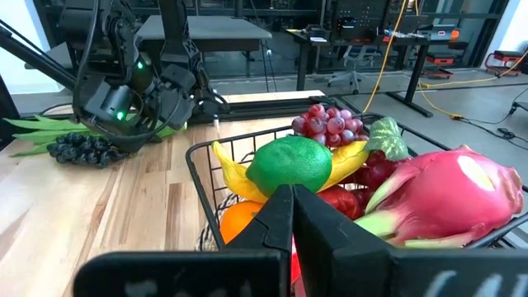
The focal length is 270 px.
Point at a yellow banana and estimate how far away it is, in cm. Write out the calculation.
Pixel: (349, 157)
Opposite edges: (333, 152), (348, 174)
Size in the image = √((348 - 333)² + (174 - 152)²) = 27 px
Real size ≈ 3.1 cm
Distance = focal length × real size / size in the image = 270 × 3.1 / 27 = 31.0 cm
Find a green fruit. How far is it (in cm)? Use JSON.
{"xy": [292, 161], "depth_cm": 24.7}
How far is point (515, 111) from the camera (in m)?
2.949
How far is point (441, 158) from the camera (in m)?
0.242
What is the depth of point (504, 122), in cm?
271.9
